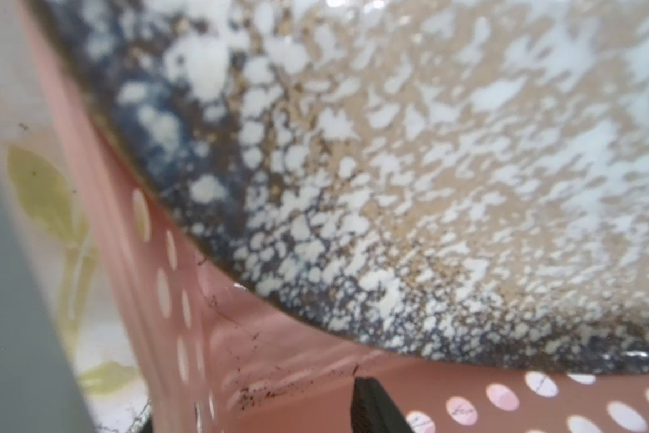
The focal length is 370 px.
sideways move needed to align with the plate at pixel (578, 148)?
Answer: right: 5.9cm
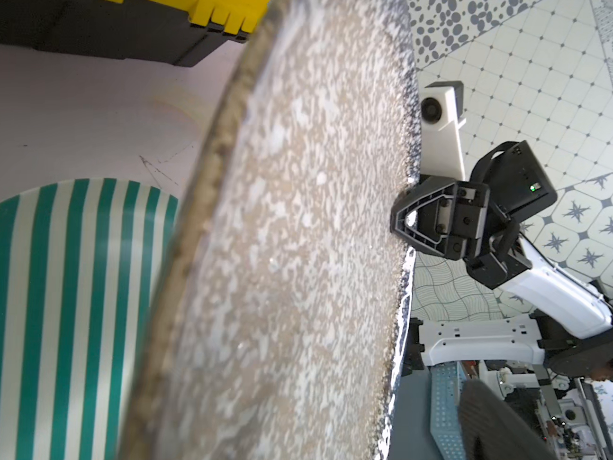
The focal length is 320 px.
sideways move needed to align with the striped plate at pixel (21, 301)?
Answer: left: 20.7cm
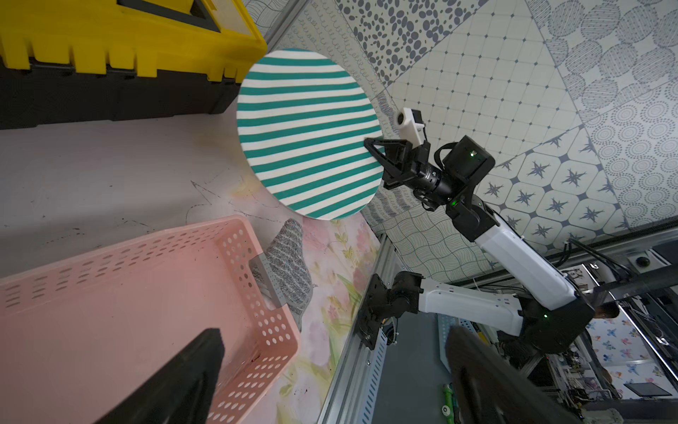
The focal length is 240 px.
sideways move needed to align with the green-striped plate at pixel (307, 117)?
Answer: left: 4.1cm
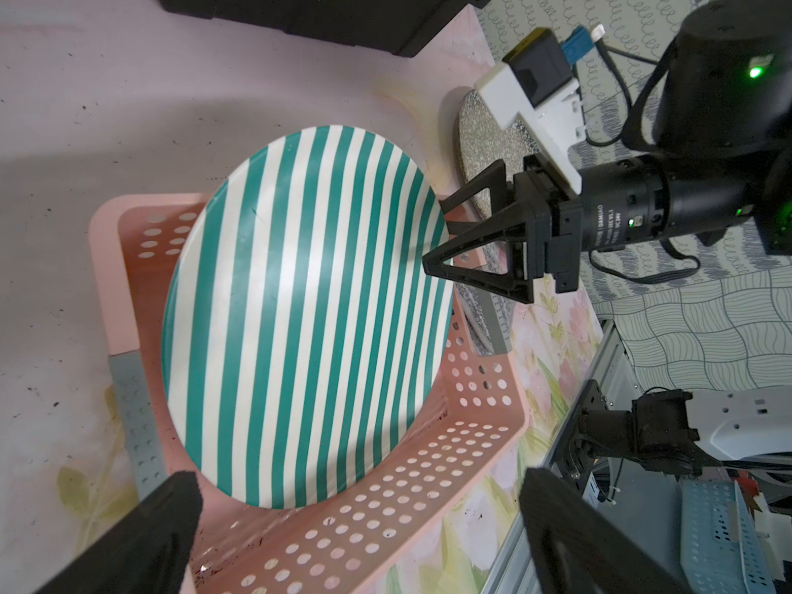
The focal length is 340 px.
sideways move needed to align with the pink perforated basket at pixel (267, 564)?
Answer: left: 5.7cm
